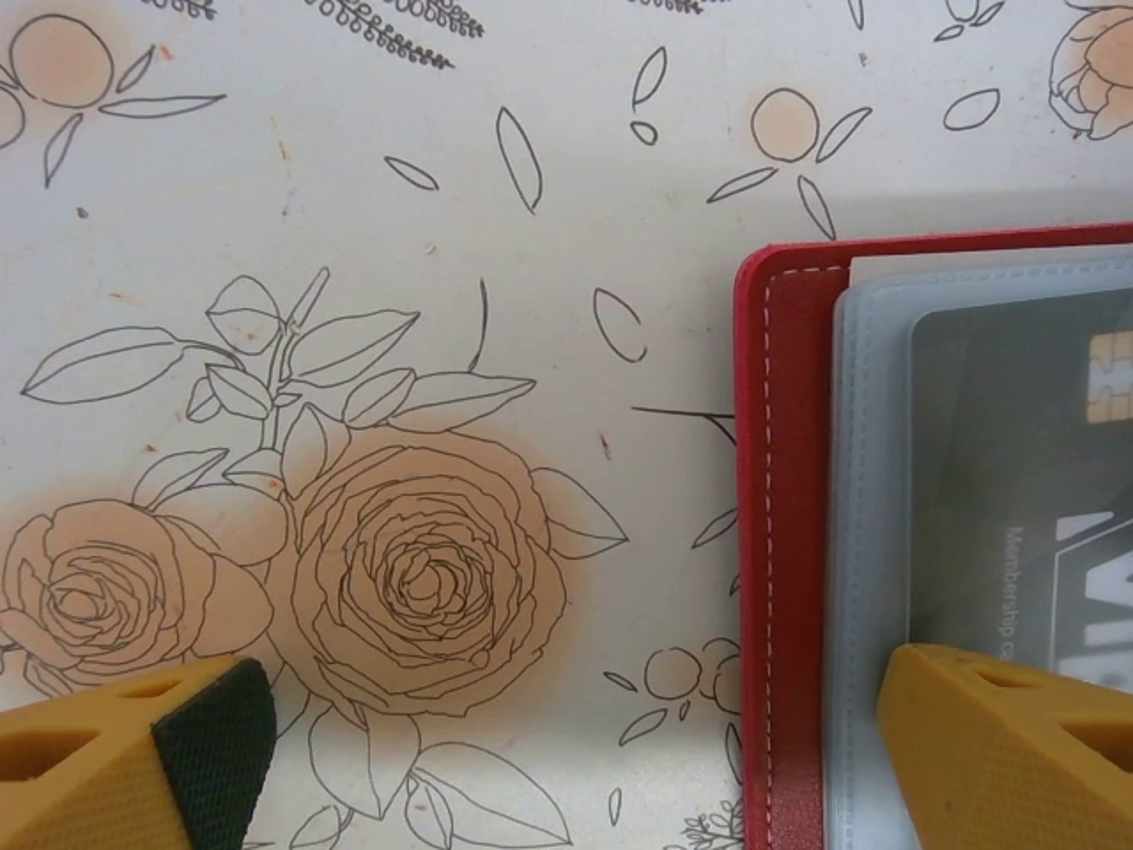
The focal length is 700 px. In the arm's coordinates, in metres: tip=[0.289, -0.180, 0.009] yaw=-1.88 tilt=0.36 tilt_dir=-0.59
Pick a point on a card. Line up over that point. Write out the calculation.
Card: pixel (1020, 539)
Going straight down, the gripper lands at: (569, 668)
Error right in the picture ≈ 0.058 m
Error up in the picture ≈ 0.019 m
Picture right, in the arm's axes = (cos(yaw), sin(yaw)) = (cos(-1.88), sin(-1.88)) = (-0.304, -0.953)
Picture up, in the arm's axes = (-sin(yaw), cos(yaw)) = (0.953, -0.304)
Move = error right * picture right + error up * picture up = 0.058 * (-0.304, -0.953) + 0.019 * (0.953, -0.304) = (0.000, -0.061) m
Goal = tip + move = (0.289, -0.180) + (0.000, -0.061) = (0.289, -0.241) m
Distance to move = sqrt(0.000^2 + (-0.061)^2) = 0.061 m
Lined up before the move (within 0.02 m)? 0.061 >= 0.02, so no
